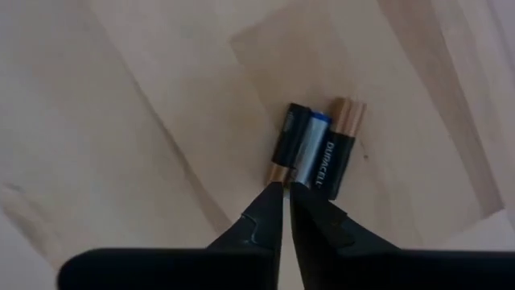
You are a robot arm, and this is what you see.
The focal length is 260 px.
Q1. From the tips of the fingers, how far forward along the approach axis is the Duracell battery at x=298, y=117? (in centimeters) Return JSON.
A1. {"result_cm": 2.3}

